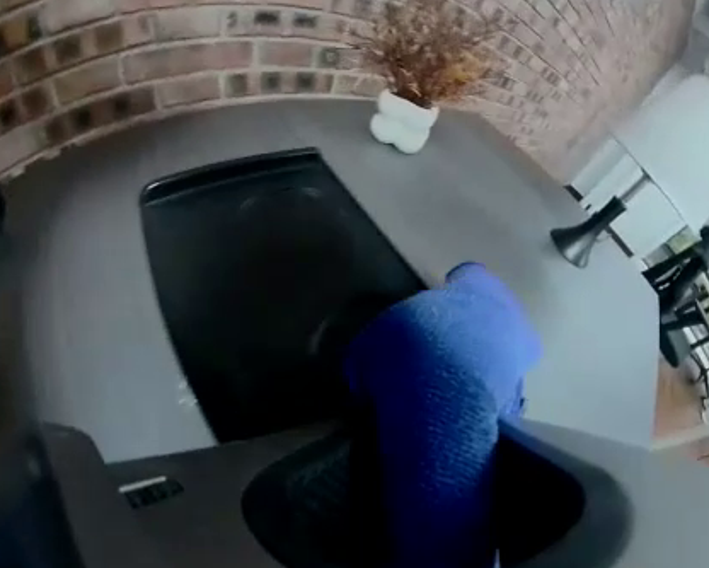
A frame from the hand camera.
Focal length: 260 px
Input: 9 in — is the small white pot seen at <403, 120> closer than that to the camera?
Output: No.
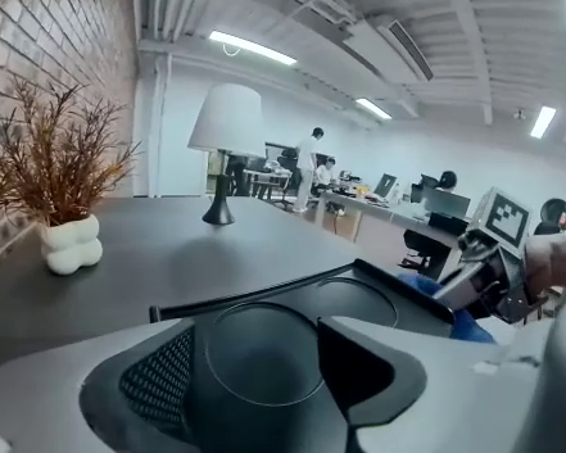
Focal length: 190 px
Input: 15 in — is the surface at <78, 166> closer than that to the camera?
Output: Yes.
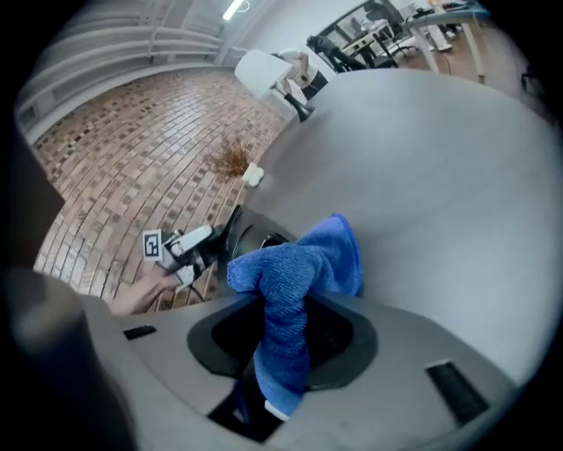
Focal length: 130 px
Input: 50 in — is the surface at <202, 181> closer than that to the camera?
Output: Yes.
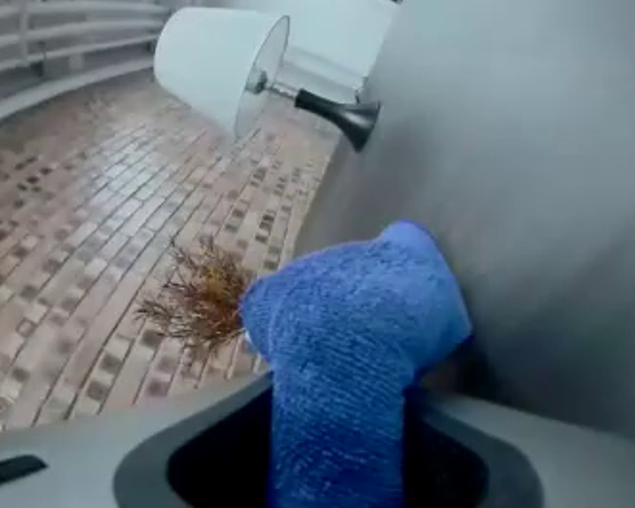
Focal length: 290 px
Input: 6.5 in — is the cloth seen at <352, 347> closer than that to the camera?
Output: Yes.
